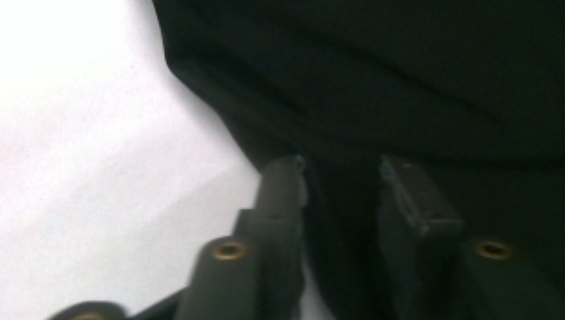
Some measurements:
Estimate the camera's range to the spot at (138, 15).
13.6 cm
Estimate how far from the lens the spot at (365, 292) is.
8.9 cm
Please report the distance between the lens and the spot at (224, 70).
11.1 cm
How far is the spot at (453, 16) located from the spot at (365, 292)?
9.6 cm
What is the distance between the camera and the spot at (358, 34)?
12.0 cm
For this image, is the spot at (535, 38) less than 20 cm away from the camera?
yes
